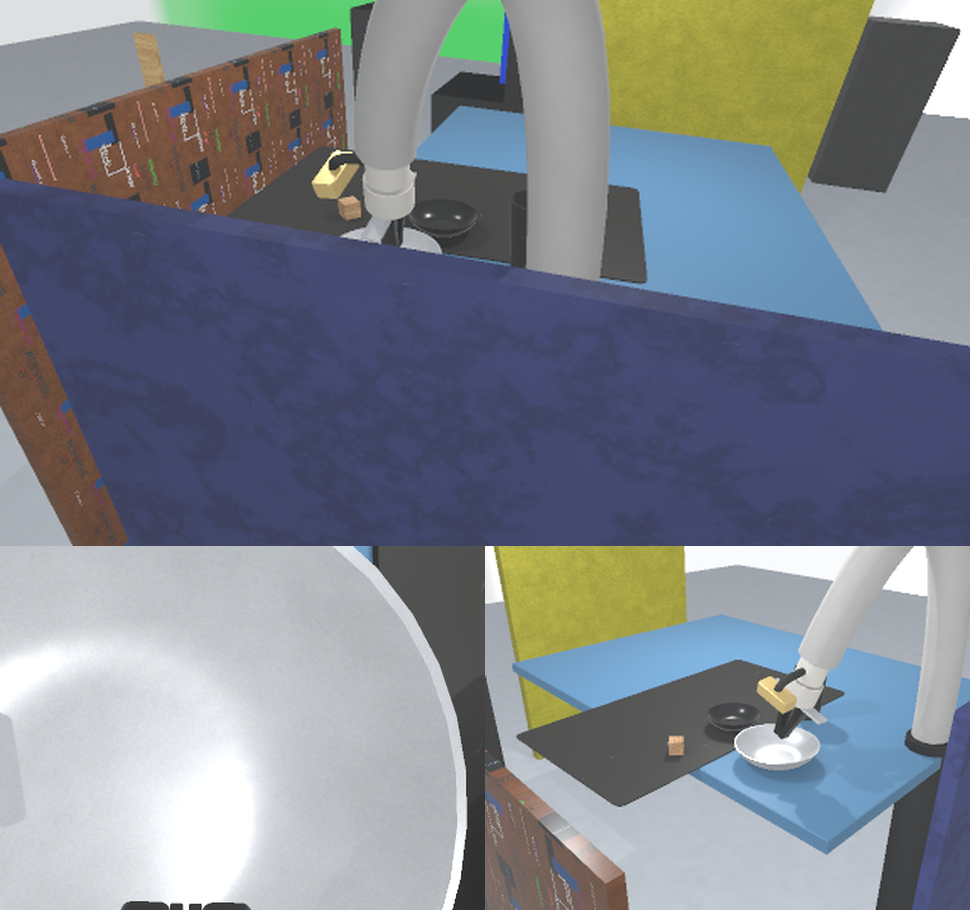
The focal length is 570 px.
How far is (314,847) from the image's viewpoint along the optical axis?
0.161 meters

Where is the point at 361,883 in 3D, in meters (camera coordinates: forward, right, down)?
(0.158, 0.031, 0.042)

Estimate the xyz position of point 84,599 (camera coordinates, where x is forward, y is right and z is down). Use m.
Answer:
(0.125, -0.035, -0.029)

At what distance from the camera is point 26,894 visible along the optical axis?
0.443 ft

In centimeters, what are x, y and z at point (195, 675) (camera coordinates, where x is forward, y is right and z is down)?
(14.6, -1.2, -1.4)

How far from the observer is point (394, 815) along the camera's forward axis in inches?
6.09

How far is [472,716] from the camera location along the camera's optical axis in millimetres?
188

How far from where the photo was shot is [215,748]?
0.496 feet

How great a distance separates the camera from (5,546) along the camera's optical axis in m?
0.105

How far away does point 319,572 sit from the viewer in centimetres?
12.9

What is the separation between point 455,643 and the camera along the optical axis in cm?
18.2

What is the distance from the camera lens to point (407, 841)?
15.4cm
